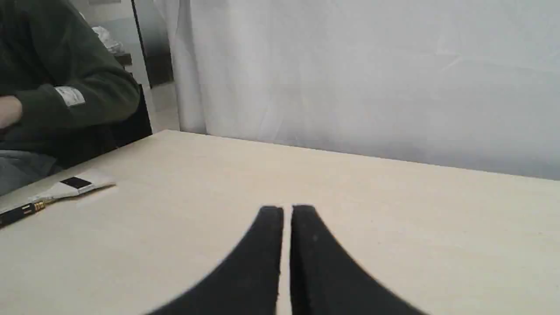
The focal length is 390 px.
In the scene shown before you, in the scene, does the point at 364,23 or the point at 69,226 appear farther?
the point at 364,23

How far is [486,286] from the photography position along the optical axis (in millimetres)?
407

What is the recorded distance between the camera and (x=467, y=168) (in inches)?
27.45

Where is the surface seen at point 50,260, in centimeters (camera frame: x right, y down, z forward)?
(-30.7, 15.1, 52.4)

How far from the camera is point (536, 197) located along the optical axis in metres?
0.56

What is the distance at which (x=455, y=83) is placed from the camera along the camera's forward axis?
653 millimetres

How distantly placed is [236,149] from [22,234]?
419 millimetres

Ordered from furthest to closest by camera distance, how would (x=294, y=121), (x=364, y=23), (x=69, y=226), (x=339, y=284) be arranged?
1. (x=294, y=121)
2. (x=364, y=23)
3. (x=69, y=226)
4. (x=339, y=284)

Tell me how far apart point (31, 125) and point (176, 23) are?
37.2cm

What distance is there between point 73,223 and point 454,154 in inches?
25.42

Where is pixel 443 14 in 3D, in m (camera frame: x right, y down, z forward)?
(0.258, -0.210, 0.622)

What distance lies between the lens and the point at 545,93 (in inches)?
23.43

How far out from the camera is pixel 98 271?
492 millimetres

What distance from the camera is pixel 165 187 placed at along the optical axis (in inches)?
27.82

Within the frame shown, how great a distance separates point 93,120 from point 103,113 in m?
0.02

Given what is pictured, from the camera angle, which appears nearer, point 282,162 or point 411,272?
point 411,272

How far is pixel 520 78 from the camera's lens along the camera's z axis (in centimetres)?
60.4
